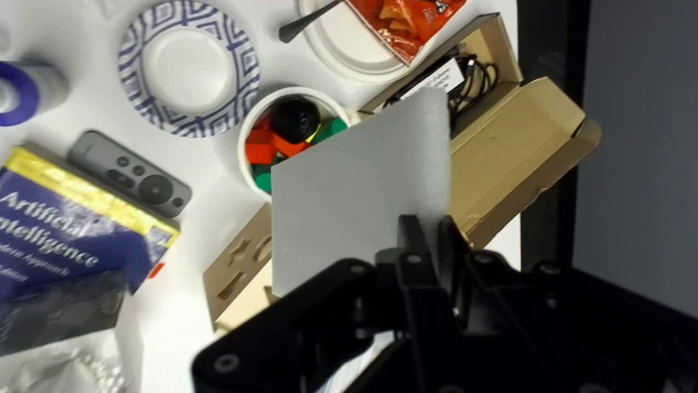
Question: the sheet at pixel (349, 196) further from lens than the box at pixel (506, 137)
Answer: no

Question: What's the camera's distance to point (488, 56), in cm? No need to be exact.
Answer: approx. 65 cm

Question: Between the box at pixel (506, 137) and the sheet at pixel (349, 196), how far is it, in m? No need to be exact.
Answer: approx. 0.51 m

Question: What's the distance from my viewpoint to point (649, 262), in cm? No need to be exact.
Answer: approx. 143 cm

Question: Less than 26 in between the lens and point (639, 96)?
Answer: no

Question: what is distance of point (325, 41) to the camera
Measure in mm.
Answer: approx. 538 mm

